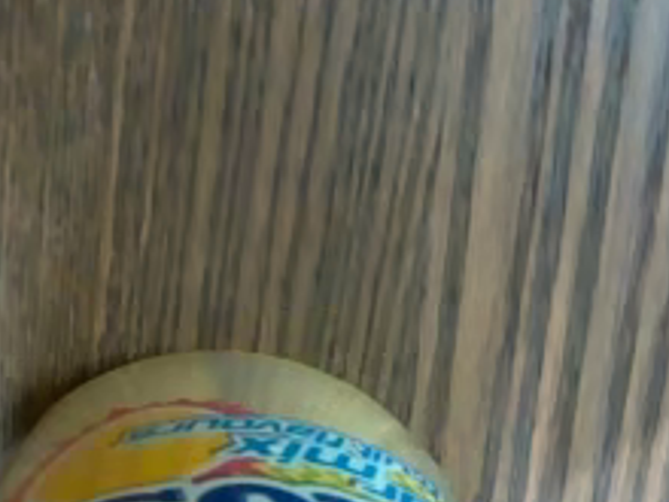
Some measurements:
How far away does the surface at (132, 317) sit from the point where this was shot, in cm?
Depth: 11.4 cm.
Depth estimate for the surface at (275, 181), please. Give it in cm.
Somewhere near 11.3 cm.
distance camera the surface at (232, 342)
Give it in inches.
Maybe 4.5 in.
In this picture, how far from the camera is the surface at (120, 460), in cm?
That's 8.3 cm.
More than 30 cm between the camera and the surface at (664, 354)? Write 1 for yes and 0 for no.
0
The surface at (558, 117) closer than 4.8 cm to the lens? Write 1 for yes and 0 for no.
0
